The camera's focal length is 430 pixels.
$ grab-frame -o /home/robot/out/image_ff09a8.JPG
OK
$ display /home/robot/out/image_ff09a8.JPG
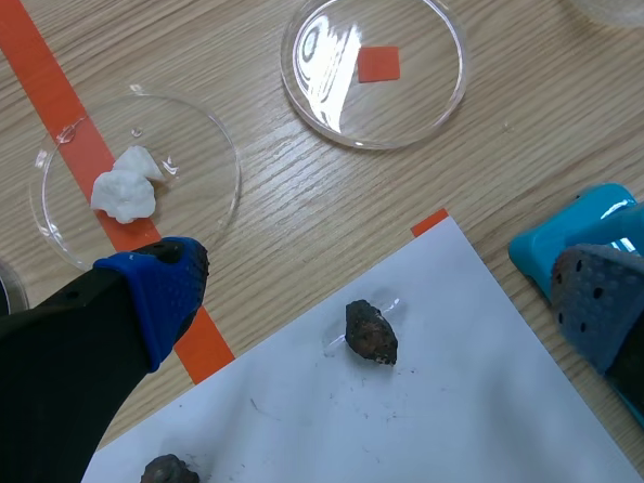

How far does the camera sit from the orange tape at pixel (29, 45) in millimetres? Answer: From the viewpoint of this photo, the orange tape at pixel (29, 45) is 217 millimetres away.
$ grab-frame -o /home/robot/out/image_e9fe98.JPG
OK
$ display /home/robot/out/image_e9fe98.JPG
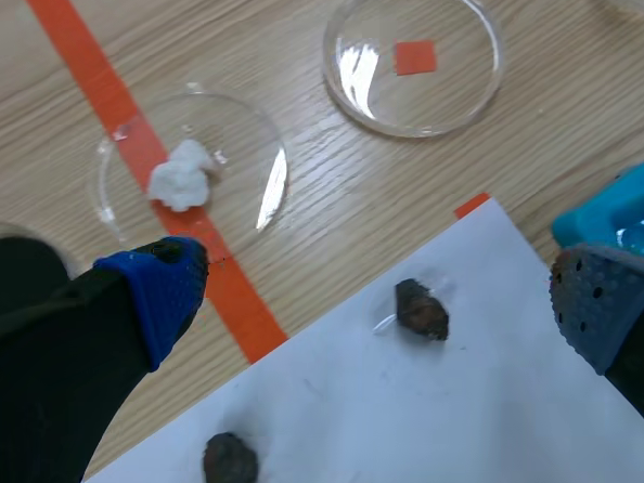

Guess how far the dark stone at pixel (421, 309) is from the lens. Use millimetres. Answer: The distance between the lens and the dark stone at pixel (421, 309) is 170 millimetres.
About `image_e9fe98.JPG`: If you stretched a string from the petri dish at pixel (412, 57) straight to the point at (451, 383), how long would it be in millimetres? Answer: The distance from the petri dish at pixel (412, 57) to the point at (451, 383) is 165 millimetres.
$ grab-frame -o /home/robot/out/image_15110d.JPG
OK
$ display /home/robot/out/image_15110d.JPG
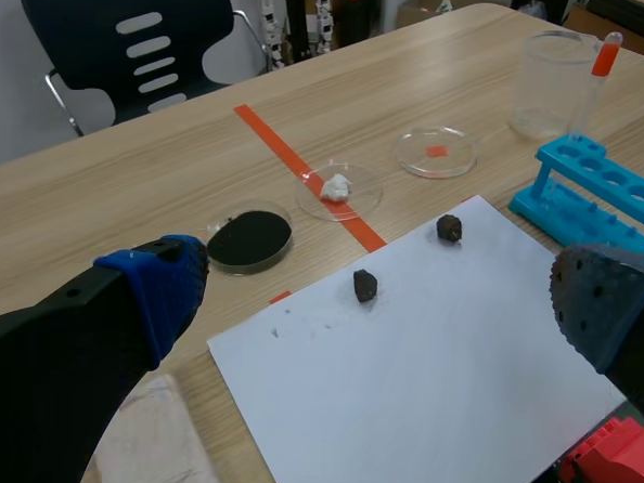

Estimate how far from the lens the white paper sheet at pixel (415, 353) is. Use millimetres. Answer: The white paper sheet at pixel (415, 353) sits 322 millimetres from the camera.
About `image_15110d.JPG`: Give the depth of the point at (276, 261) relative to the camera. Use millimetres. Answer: The distance from the camera to the point at (276, 261) is 396 millimetres.
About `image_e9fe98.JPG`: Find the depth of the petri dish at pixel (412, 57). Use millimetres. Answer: The petri dish at pixel (412, 57) has a depth from the camera of 225 millimetres.
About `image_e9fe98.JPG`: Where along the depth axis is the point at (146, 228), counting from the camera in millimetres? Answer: The distance between the lens and the point at (146, 228) is 203 millimetres.
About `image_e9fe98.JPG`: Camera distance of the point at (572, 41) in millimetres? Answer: Looking through the camera, the point at (572, 41) is about 226 millimetres away.
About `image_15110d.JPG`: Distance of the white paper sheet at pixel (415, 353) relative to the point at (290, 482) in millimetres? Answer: The segment joining the point at (290, 482) and the white paper sheet at pixel (415, 353) has a length of 126 millimetres.
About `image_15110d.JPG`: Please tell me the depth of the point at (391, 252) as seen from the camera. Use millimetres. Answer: Looking through the camera, the point at (391, 252) is about 394 millimetres away.
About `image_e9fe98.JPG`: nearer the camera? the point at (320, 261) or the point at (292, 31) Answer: When the point at (320, 261) and the point at (292, 31) are compared by distance to the camera, the closer is the point at (320, 261).
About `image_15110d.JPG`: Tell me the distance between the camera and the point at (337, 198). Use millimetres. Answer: The camera depth at the point at (337, 198) is 440 millimetres.
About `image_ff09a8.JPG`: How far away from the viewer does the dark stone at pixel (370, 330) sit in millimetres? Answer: The camera depth at the dark stone at pixel (370, 330) is 166 millimetres.
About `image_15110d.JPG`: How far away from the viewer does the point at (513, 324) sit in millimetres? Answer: Along the camera's viewing axis, the point at (513, 324) is 333 millimetres out.
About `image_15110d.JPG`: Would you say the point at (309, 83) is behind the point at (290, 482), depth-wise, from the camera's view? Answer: yes
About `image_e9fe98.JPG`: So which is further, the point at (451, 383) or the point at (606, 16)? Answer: Comparing how far the point at (451, 383) and the point at (606, 16) are from the camera, the farther is the point at (606, 16).
